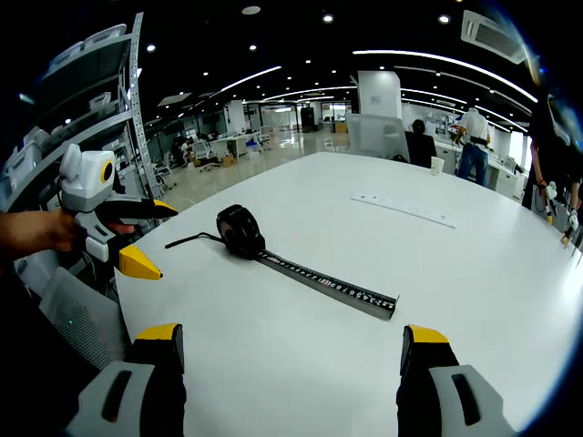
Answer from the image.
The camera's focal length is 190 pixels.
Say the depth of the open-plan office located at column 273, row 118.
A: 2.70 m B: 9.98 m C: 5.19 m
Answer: C
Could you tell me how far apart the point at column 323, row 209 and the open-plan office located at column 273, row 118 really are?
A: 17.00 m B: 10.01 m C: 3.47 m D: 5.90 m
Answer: D
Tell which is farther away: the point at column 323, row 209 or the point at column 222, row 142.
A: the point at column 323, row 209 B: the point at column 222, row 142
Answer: B
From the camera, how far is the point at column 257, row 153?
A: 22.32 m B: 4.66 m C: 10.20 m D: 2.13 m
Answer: B
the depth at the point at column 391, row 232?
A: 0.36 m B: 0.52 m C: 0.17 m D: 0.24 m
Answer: A
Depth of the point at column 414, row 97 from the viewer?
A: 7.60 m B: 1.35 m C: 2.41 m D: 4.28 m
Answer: D
